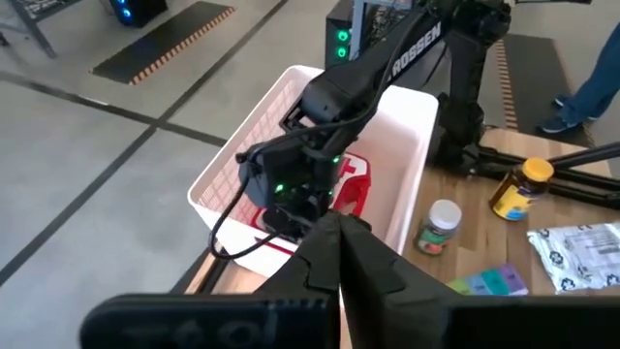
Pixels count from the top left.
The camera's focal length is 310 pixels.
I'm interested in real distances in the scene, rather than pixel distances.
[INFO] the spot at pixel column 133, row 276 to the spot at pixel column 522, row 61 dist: 324 centimetres
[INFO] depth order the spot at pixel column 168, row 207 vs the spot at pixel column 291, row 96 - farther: the spot at pixel column 168, row 207
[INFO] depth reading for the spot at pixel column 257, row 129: 57 centimetres
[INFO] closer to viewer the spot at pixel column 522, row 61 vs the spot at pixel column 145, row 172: the spot at pixel column 145, row 172
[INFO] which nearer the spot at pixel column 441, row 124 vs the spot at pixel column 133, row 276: the spot at pixel column 441, row 124
